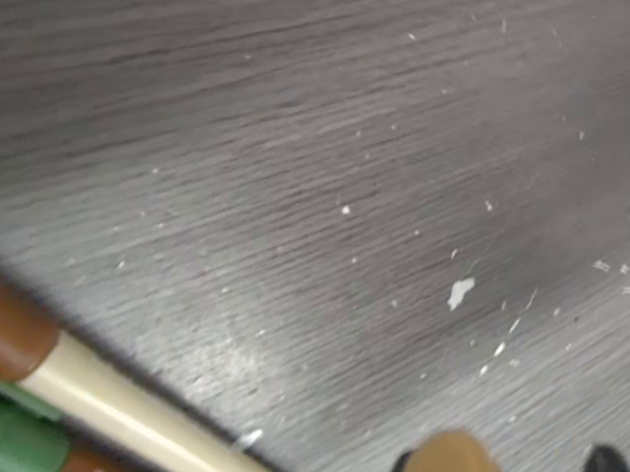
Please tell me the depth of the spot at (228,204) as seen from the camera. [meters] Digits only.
0.173
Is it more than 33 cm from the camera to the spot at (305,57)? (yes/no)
no
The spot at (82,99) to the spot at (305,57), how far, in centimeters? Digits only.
5.1
